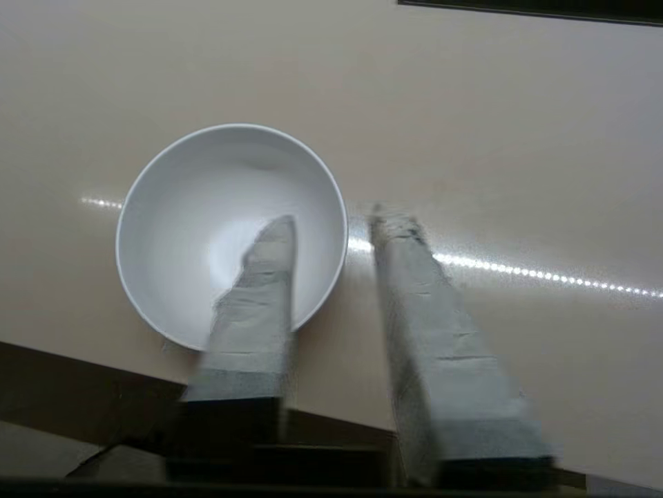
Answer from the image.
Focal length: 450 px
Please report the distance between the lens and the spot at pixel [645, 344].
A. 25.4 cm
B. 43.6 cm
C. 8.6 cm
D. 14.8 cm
A
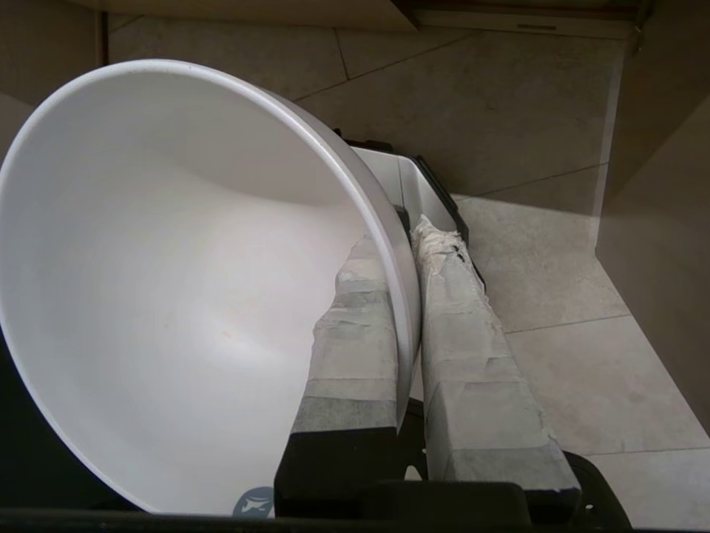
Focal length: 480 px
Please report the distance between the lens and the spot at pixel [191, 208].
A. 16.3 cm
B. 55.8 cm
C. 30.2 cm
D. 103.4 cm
A
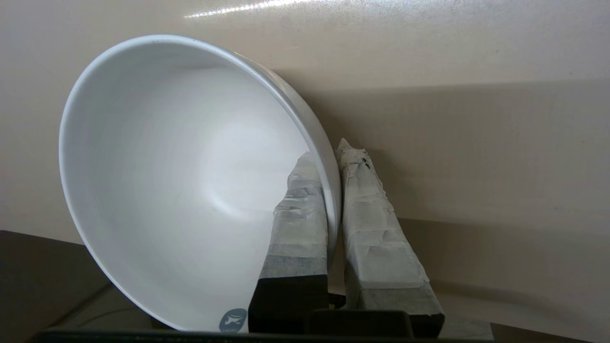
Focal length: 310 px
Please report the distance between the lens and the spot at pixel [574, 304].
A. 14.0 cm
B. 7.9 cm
A
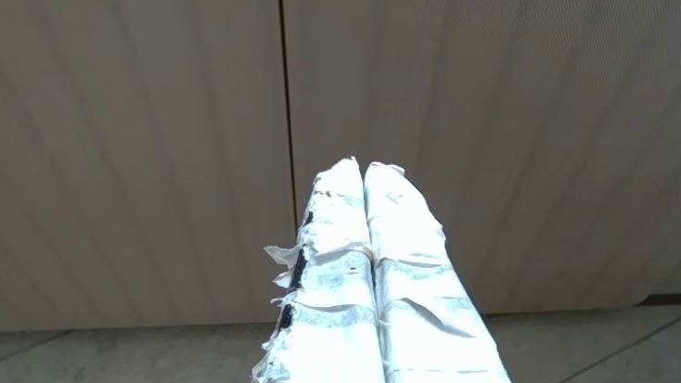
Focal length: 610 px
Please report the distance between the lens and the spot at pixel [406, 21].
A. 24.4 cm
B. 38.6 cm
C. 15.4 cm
B
